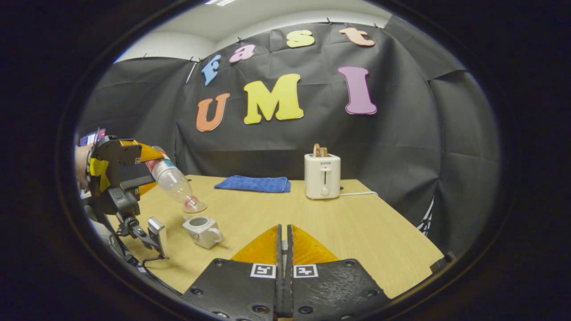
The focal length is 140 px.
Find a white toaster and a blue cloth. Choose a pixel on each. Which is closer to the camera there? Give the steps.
White toaster: pixel (322, 166), depth ~ 46.0 cm
Blue cloth: pixel (270, 185), depth ~ 62.9 cm
Depths: 46.0 < 62.9
Answer: white toaster
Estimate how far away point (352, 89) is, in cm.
52.7
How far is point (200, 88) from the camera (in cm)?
90.9
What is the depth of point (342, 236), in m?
0.254
